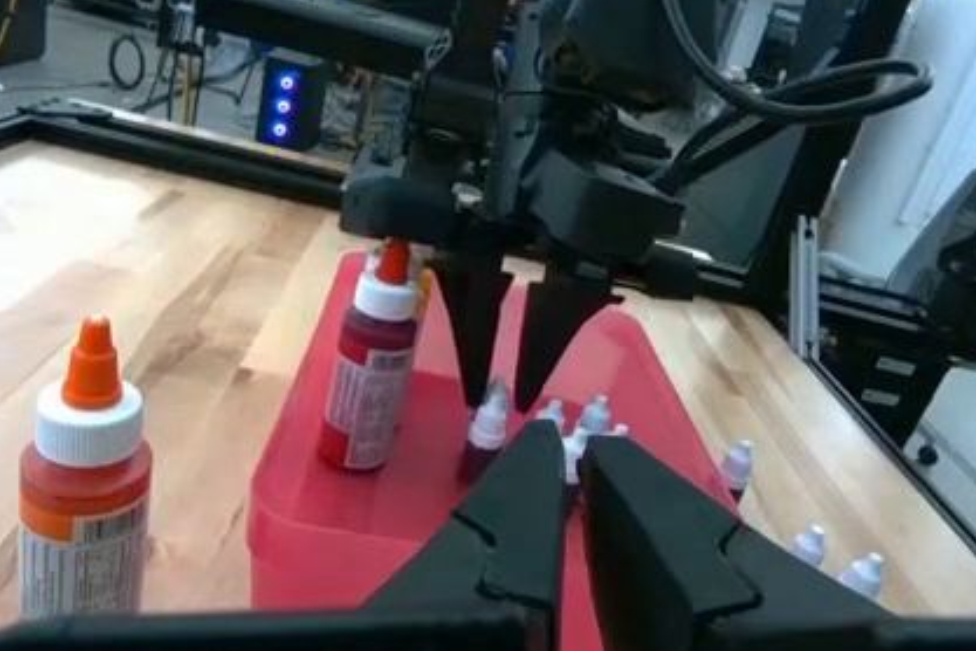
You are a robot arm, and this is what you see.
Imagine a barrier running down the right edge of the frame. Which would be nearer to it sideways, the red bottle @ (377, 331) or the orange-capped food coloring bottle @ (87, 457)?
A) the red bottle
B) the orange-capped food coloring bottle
A)

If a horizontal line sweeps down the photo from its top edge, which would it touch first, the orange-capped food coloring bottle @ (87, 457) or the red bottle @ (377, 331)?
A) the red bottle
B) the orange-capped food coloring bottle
A)

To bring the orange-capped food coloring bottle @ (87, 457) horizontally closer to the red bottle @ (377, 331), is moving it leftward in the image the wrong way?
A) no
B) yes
B)

